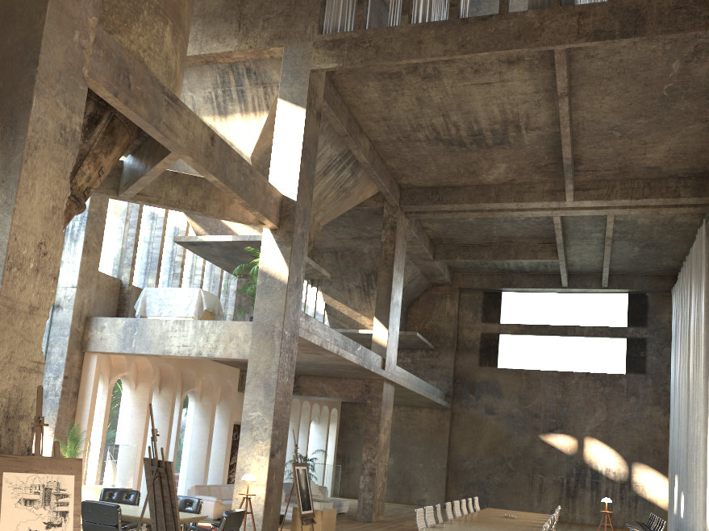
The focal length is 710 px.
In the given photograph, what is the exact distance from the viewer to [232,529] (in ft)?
30.0

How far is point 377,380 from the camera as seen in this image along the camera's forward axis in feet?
63.0

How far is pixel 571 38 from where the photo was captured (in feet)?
40.3

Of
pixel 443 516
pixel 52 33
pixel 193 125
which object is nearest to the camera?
pixel 52 33

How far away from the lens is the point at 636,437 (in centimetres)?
2545

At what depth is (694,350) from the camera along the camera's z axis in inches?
762

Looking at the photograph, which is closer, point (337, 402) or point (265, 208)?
point (265, 208)

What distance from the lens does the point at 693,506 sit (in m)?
17.9

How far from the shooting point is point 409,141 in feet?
57.9

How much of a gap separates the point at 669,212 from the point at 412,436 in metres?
13.2

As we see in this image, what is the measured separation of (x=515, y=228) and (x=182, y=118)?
593 inches

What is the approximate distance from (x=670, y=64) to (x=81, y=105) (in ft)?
36.0

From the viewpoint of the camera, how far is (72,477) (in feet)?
18.7

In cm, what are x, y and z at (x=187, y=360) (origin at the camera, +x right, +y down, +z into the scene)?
(-413, 235, 1731)

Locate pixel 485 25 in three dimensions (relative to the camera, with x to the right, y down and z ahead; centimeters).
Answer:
(227, -412, 1286)

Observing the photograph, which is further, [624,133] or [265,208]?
[624,133]

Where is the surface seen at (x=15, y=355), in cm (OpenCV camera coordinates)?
(-286, 76, 589)

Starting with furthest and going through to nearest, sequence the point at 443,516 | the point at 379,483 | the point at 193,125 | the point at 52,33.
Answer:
the point at 443,516 > the point at 379,483 > the point at 193,125 > the point at 52,33

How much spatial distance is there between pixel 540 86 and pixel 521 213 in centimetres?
586

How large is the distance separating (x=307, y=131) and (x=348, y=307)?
1375 centimetres

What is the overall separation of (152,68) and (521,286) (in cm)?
2087

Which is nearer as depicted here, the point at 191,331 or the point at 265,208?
the point at 265,208

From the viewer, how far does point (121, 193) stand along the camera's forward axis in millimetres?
11977
